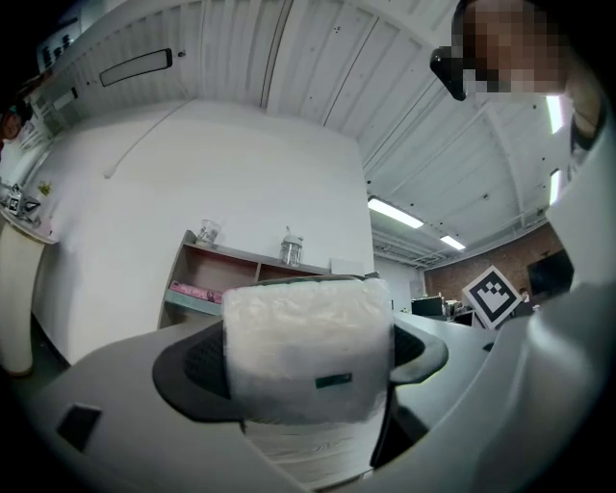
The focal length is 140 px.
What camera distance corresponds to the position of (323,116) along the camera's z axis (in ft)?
4.229

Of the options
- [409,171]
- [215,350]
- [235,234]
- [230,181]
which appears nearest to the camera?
[215,350]

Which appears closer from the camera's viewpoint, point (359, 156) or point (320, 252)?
point (320, 252)

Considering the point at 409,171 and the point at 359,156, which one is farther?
the point at 409,171

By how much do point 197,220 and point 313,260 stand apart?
619 millimetres

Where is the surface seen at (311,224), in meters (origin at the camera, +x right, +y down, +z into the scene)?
(0.024, -0.112, 0.814)

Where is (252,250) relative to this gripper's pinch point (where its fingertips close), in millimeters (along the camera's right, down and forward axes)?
(-263, -24, 548)

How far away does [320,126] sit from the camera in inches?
52.80

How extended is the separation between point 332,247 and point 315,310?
0.749m

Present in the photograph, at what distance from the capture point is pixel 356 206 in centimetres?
99.9

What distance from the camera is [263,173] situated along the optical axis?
841 mm

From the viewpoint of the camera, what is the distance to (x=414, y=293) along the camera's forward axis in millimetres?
4145

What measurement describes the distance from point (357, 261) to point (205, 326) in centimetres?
84.2

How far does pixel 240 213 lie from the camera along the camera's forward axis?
0.702 m

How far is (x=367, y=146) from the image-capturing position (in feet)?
5.071

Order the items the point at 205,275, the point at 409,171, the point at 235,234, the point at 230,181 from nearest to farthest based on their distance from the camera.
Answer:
the point at 205,275 → the point at 235,234 → the point at 230,181 → the point at 409,171

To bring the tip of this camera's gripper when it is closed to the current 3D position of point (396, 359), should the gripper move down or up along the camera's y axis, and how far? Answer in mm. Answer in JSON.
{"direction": "down", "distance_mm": 22}

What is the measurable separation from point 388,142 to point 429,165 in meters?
0.736

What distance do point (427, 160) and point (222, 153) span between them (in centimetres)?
236.8

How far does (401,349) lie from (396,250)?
4.613 m

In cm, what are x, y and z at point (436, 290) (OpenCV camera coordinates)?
(427.4, 151.4, 374.9)

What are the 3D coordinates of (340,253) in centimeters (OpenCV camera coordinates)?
(18.8, 5.2, 80.9)

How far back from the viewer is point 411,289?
4148 millimetres

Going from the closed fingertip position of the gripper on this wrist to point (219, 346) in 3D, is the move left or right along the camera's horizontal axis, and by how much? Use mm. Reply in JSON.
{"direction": "left", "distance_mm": 62}

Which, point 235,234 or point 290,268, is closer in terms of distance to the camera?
point 290,268

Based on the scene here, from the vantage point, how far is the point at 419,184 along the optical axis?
6.099ft

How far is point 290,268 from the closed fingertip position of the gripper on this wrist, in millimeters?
451
